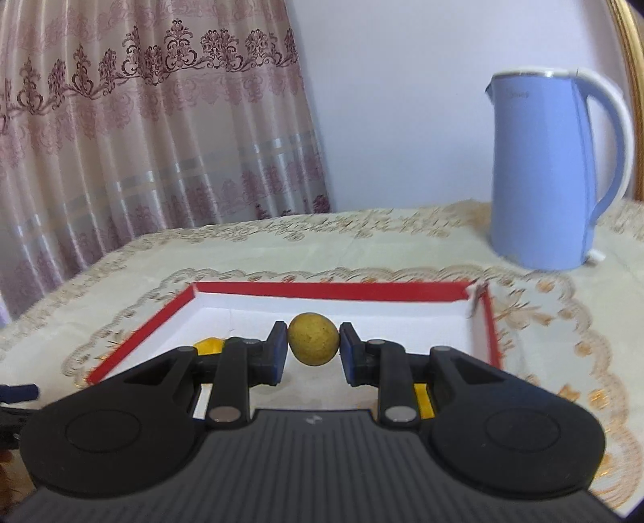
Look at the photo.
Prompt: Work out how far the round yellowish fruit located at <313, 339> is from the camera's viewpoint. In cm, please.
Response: 12.9

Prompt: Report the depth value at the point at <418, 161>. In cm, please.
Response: 106.5

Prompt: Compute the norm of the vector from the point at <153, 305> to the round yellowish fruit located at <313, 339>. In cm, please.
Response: 35.1

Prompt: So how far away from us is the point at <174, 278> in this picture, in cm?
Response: 46.4

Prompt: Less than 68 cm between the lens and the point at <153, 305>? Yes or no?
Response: yes

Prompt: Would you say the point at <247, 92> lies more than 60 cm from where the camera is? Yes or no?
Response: yes

